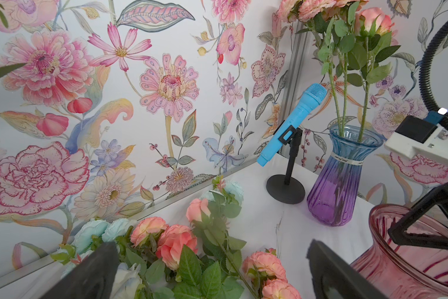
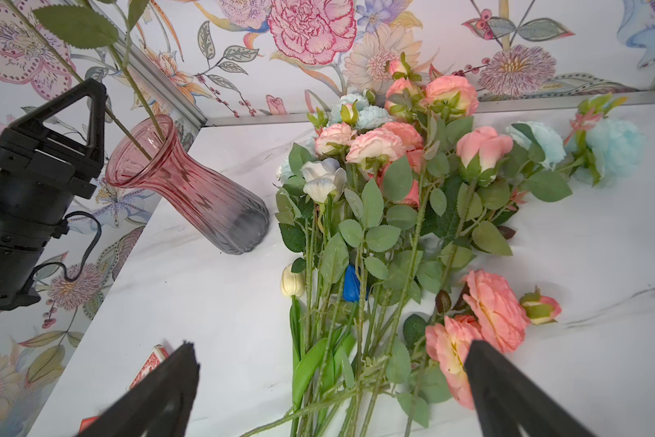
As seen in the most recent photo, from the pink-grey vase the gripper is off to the right.
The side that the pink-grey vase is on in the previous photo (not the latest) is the right.
